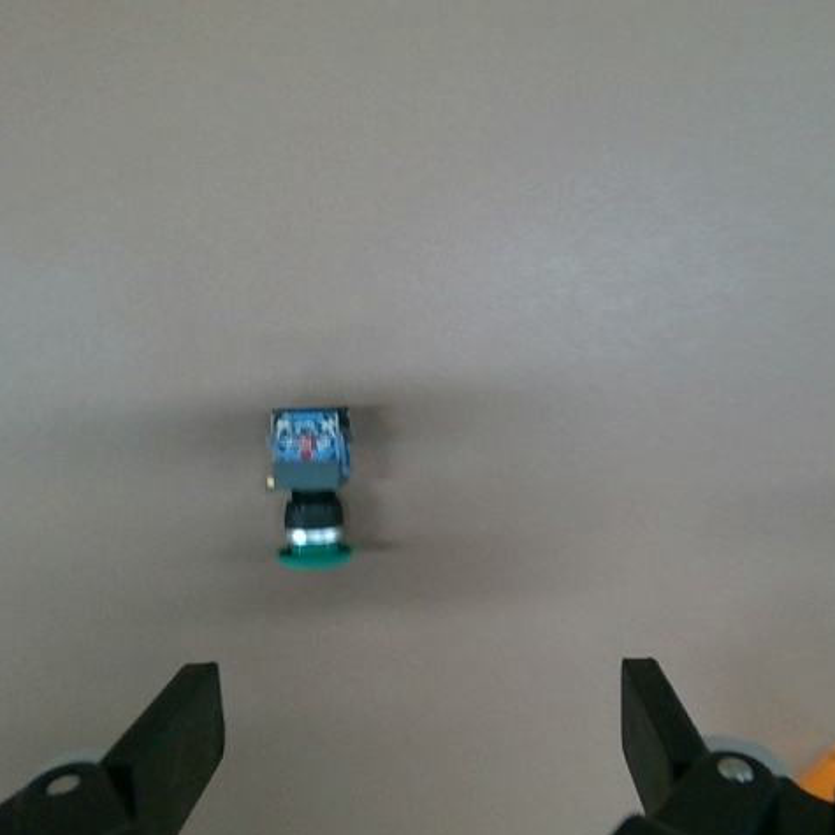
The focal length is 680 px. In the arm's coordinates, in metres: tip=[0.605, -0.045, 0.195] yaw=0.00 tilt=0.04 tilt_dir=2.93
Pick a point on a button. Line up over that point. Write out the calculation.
Button: at (312, 486)
Spot straight below the gripper: (458, 500)
Error right in the image ≈ -0.070 m
Error up in the image ≈ 0.014 m
Image right, in the arm's axes = (cos(yaw), sin(yaw)) = (cos(0.00), sin(0.00)) = (1.000, 0.000)
Image up, in the arm's axes = (-sin(yaw), cos(yaw)) = (0.000, 1.000)
Move = error right · image right + error up · image up = -0.070 · (1.000, 0.000) + 0.014 · (0.000, 1.000) = (-0.070, 0.014) m
Target = tip + move = (0.605, -0.045) + (-0.070, 0.014) = (0.535, -0.031) m
Length of the move = √((-0.070)² + 0.014²) = 0.071 m
Lined up before moving (within 0.02 m)? 0.071 ≥ 0.02, so no
